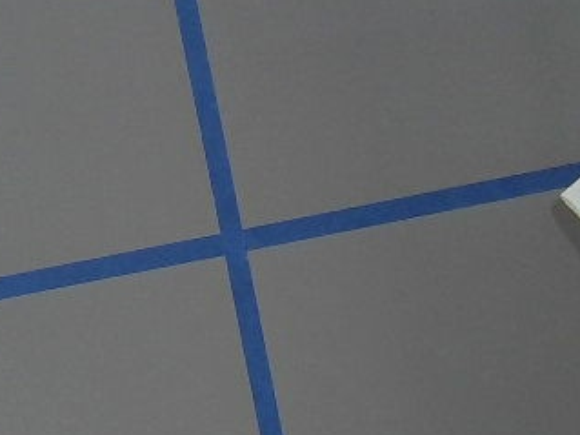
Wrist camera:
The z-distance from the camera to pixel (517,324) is 14.5 in.
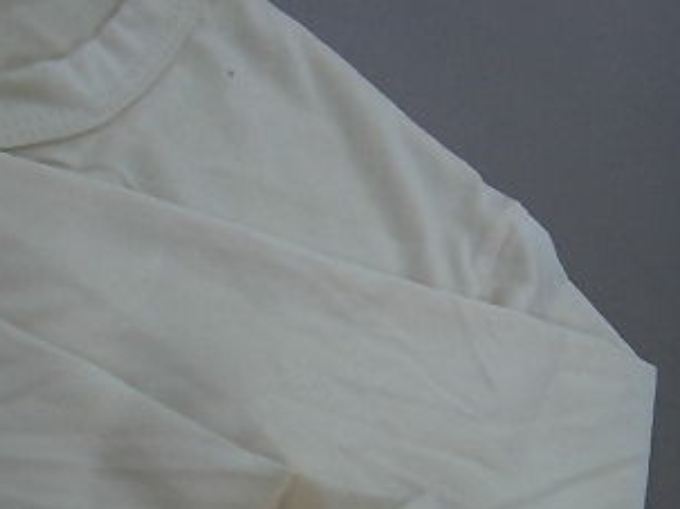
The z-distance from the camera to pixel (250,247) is 10.7 in.
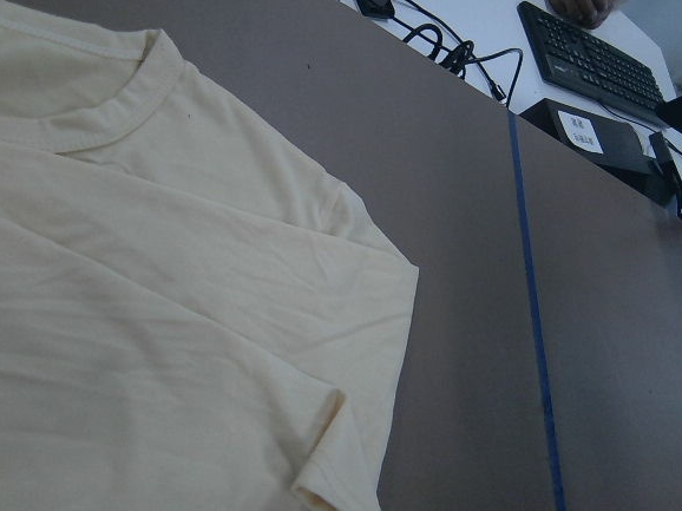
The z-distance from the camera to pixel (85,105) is 10.0 in.
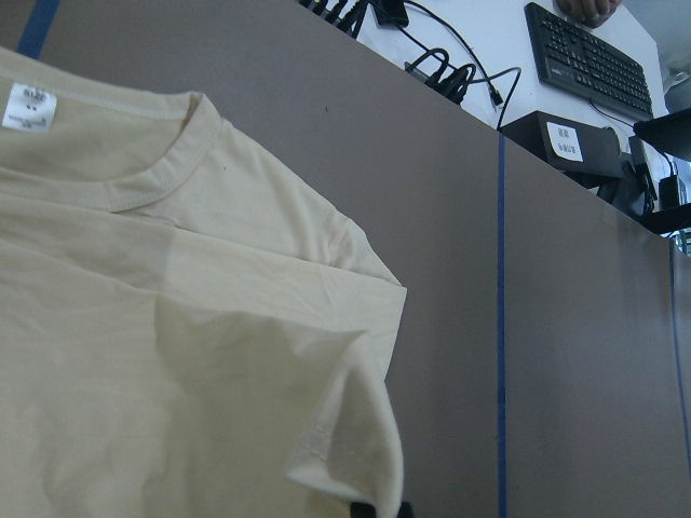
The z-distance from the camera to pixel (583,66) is 35.9 in.
